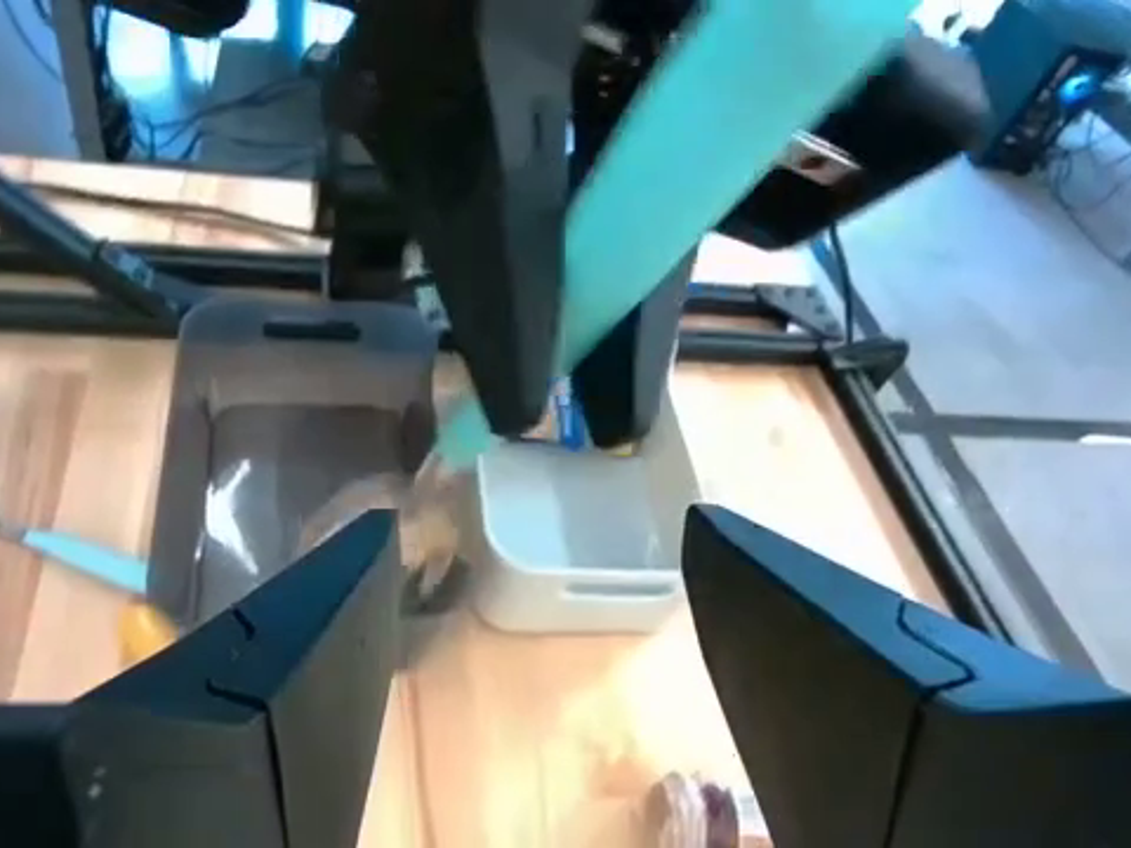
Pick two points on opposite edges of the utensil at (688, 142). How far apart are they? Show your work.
Real size ≈ 1.8 cm
Endpoints: (642, 96), (742, 196)
Size in the image = √((742 - 642)² + (196 - 96)²) = 141 px
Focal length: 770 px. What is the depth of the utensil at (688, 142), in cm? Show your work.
Distance from the camera = focal length × real size / size in the image = 770 × 1.8 / 141 = 9.8 cm
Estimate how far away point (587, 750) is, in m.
0.387
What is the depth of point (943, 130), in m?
0.161
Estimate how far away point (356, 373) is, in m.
0.490
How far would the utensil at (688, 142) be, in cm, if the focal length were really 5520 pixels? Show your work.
Distance from the camera = focal length × real size / size in the image = 5520 × 1.8 / 141 = 70.5 cm
